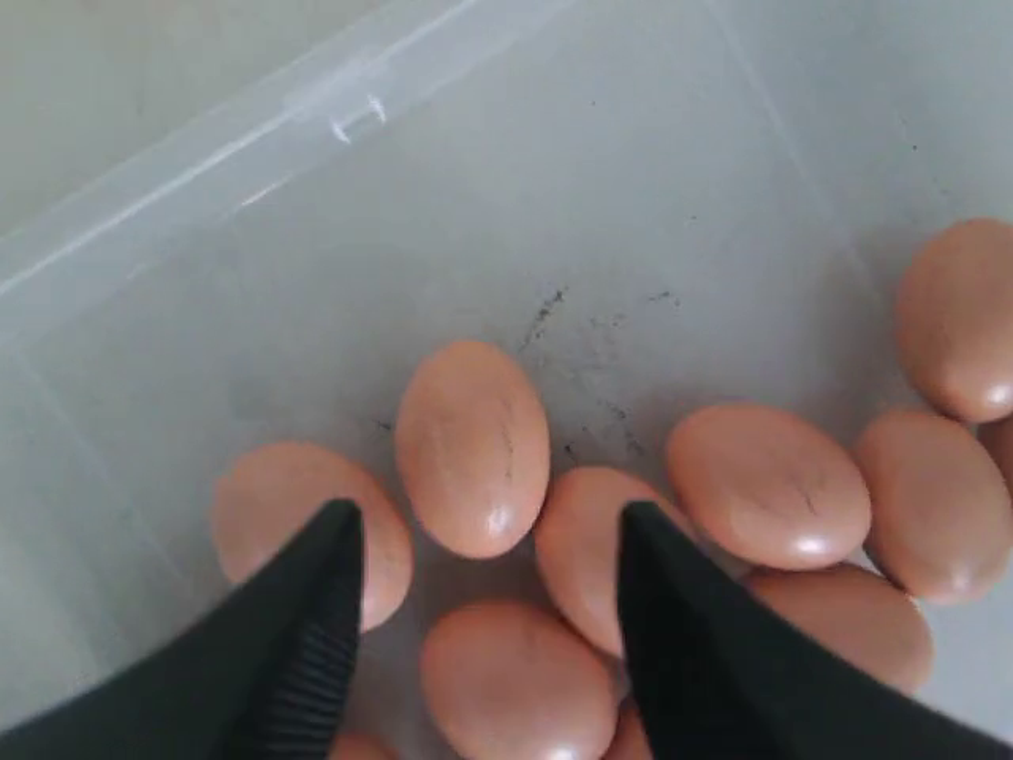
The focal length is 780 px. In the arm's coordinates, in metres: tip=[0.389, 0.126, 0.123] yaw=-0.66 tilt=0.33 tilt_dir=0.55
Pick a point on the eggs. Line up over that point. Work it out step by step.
Eggs: at (474, 450)
Spot straight below the gripper: (461, 459)
Error right in the image ≈ 0.003 m
Error up in the image ≈ 0.002 m
Image right, in the arm's axes = (cos(yaw), sin(yaw)) = (cos(-0.66), sin(-0.66)) = (0.790, -0.613)
Image up, in the arm's axes = (-sin(yaw), cos(yaw)) = (0.613, 0.790)
Move = error right × image right + error up × image up = 0.003 × (0.790, -0.613) + 0.002 × (0.613, 0.790) = (0.004, 0.000) m
Goal = tip + move = (0.389, 0.126) + (0.004, 0.000) = (0.393, 0.126) m
Distance to move = √(0.004² + 0.000²) = 0.004 m
Lined up before moving (within 0.02 m)? 0.004 < 0.02, so yes
